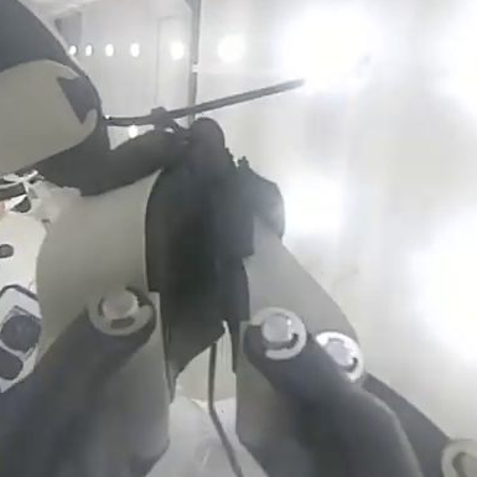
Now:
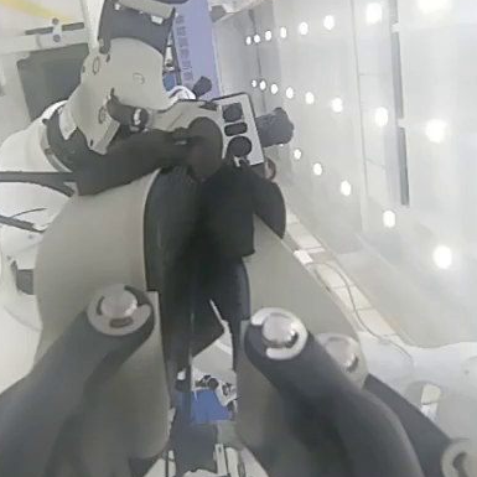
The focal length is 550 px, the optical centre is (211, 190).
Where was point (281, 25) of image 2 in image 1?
[88, 42]
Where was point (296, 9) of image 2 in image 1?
[104, 30]
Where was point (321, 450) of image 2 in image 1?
on the gripper
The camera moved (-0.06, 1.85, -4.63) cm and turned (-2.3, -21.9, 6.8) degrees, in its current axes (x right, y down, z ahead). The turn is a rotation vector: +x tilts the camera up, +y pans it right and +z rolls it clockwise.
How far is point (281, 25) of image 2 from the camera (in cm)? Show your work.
In image 1: (88, 42)
Lens distortion: small
With the camera's turn undone = (88, 42) rotated by (2.3, 21.9, -6.8) degrees = (282, 24)
Disparity in x = 282 - 281 = 1 px, too small to triangulate
Depth by eye ≈ 735.0 cm
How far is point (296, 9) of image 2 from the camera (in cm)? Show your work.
In image 1: (104, 30)
Lens distortion: small
With the camera's turn undone = (104, 30) rotated by (2.3, 21.9, -6.8) degrees = (296, 8)
Disparity in y = 8 - 9 = -1 px, too small to triangulate
Depth by eye ≈ 710.5 cm
